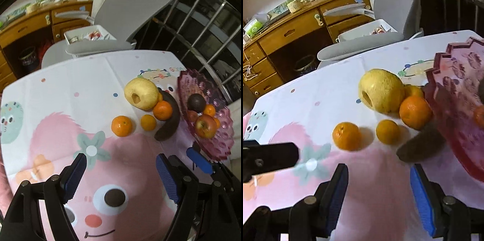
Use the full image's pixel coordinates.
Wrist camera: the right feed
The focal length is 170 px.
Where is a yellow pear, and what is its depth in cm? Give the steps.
Location: (381, 90)
Edges: (359, 81), (403, 100)
Span in pixels = sqrt((403 - 359)**2 + (100 - 81)**2) = 48 px
True span ~ 6.7 cm
Depth = focal length * true span / span in pixels = 170 * 6.7 / 48 = 23.7 cm
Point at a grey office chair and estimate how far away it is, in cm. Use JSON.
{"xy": [395, 5], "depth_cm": 51.9}
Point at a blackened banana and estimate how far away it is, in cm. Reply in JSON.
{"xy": [417, 145], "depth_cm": 20.3}
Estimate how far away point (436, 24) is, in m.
0.74
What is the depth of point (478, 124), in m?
0.20
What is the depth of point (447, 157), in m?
0.20
